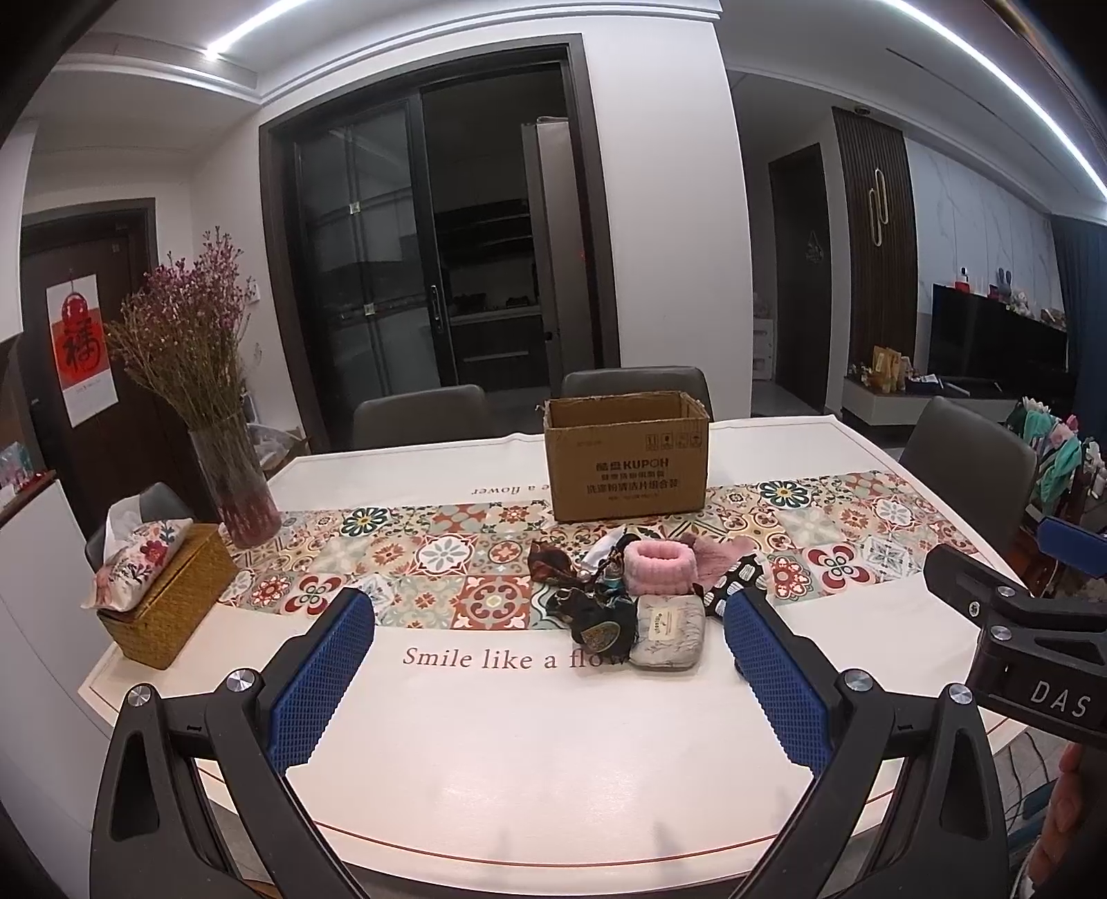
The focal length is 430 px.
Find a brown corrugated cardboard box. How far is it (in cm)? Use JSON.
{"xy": [620, 457], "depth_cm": 58.6}
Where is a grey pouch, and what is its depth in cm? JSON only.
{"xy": [670, 622], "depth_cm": 41.6}
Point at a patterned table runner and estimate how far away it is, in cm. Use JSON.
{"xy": [432, 566], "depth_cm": 57.8}
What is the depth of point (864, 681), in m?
0.061
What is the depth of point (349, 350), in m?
1.852
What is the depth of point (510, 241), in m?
3.414
